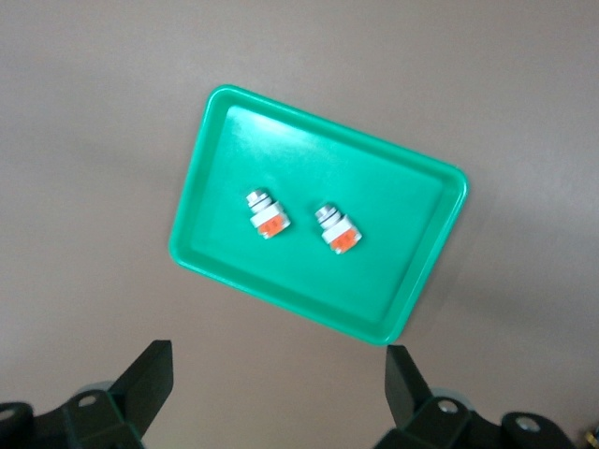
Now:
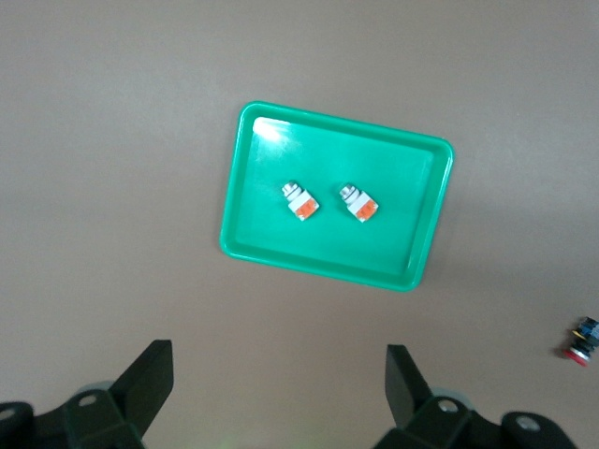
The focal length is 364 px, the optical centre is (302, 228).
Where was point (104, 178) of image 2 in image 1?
[52, 149]
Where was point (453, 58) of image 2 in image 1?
[490, 64]
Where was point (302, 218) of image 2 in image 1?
[266, 236]
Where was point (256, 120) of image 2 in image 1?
[230, 108]
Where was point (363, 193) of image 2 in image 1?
[345, 218]
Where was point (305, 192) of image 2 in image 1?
[275, 205]
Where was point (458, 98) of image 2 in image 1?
[487, 118]
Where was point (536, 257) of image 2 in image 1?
[554, 334]
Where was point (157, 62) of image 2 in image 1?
[123, 20]
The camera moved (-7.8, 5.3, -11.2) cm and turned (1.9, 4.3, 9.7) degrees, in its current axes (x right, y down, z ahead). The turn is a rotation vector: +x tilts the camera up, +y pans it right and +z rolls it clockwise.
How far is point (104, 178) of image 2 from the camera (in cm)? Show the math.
In image 1: (52, 149)
Lens distortion: small
Corrected for the turn = (52, 149) rotated by (-1.9, -4.3, -9.7) degrees = (1, 205)
Parallax in x = 1 - 104 = -103 px
Pixels from centre = 1 - 302 = -301 px
Depth = (focal length * move right - pixels from centre * move ahead) / parallax = (364 * (-7.8) - (-301) * (-11.2)) / (-103) = (-2839.2 - 3371.2) / (-103) = -6210.4 / (-103) = 60.3 cm
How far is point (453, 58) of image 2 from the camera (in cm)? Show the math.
In image 1: (490, 64)
Lens distortion: small
Corrected for the turn = (490, 64) rotated by (-1.9, -4.3, -9.7) degrees = (427, 58)
Parallax in x = 427 - 453 = -26 px
Pixels from centre = 427 - 302 = 125 px
Depth = (focal length * move right - pixels from centre * move ahead) / parallax = (364 * (-7.8) - 125 * (-11.2)) / (-26) = (-2839.2 - (-1400)) / (-26) = -1439.2 / (-26) = 55.4 cm
